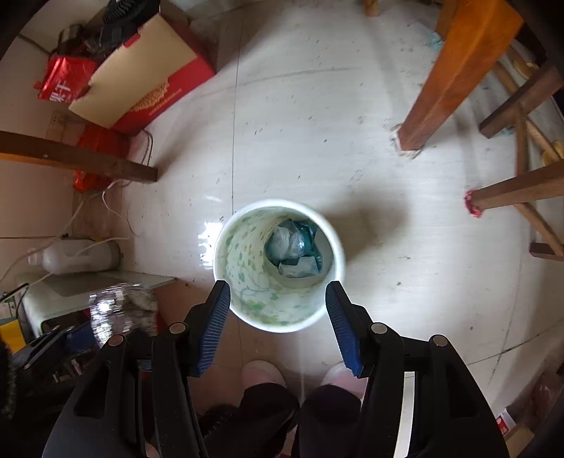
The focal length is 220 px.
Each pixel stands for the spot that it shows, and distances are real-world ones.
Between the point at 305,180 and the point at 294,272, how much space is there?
0.190 m

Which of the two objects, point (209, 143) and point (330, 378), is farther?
point (209, 143)

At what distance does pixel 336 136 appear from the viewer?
1.396 ft

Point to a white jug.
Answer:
[77,253]

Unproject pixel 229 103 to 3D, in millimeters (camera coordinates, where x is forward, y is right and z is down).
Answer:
(490, -121, -343)

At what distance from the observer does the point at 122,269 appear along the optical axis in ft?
2.001

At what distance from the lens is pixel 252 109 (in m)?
0.474

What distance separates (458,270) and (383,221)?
0.225 meters

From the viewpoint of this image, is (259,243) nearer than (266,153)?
Yes

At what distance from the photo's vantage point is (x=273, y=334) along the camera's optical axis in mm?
471

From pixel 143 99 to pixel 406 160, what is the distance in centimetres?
71.2

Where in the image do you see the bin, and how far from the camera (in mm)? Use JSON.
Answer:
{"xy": [243, 271], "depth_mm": 359}

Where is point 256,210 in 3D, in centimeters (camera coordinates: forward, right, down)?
(29.3, -2.5, -3.2)

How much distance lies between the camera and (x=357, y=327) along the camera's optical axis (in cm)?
8.1

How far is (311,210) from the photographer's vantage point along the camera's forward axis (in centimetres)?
26.6

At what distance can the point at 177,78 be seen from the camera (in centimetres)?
44.7

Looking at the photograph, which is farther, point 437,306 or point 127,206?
point 127,206

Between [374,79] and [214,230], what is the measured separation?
1.798 ft

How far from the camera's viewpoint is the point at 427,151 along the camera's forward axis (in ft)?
1.216
